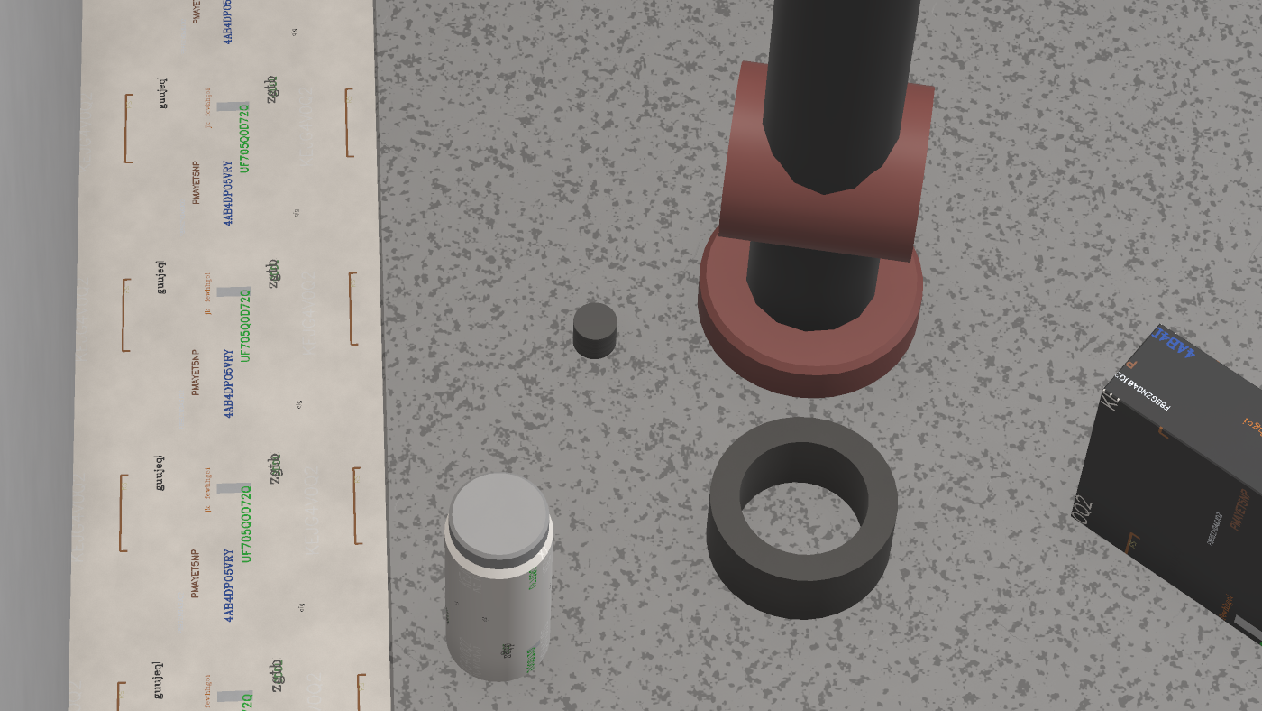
[request] Checking: how far is point (1074,284) from the jar at (498,577)?
[A] 1.5 feet
[B] 1.0 feet
[reply] [A]
[request] What's the camera depth reading for point (831,373)?
[A] 8.1 feet
[B] 18.4 feet
[C] 12.2 feet
[reply] [A]
[request] Range to the jar at (498,577)?
[A] 7.4 feet
[B] 14.8 feet
[reply] [A]
[request] Need depth of the cylinder at (594,330) from the camera.
[A] 5.3 feet
[B] 8.2 feet
[reply] [B]
[request] Pick the nearer of point (203,377) and point (540,607).
[A] point (203,377)
[B] point (540,607)
[reply] [B]
